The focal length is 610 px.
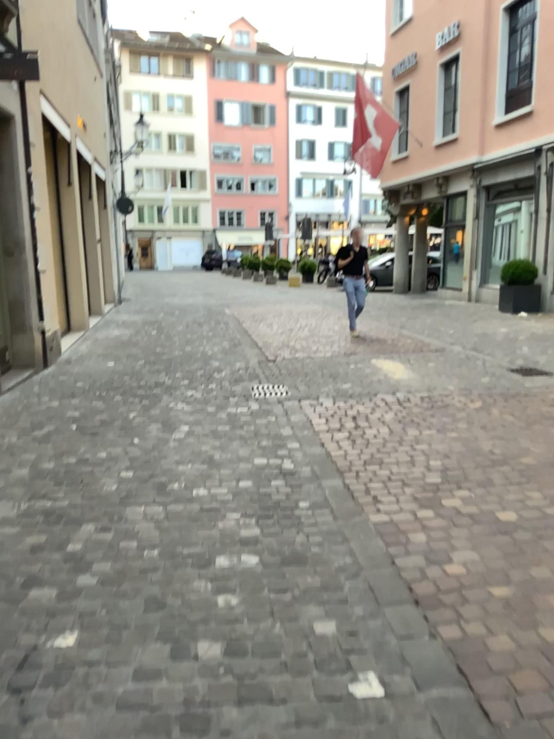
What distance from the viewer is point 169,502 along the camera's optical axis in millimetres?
3330

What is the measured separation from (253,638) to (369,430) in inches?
97.1

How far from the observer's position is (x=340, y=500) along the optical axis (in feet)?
11.1

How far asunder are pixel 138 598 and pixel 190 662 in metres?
0.45

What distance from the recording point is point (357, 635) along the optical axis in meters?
2.18

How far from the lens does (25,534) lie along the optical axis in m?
2.93

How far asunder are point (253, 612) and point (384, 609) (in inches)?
19.5

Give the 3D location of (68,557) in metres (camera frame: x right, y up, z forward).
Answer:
(-0.92, -0.83, 2.71)

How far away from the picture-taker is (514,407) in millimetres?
4781

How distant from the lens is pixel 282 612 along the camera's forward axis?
2309 millimetres

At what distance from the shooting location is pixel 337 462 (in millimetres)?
3947

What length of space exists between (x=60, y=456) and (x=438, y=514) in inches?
92.2

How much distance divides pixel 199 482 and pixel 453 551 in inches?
60.1

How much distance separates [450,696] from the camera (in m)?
1.88

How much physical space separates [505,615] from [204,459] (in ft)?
7.08

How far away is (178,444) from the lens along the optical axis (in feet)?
13.6

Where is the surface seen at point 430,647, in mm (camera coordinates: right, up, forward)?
(528, -959, 2118)

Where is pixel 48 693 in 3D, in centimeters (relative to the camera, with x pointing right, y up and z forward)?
(-69, -98, 186)
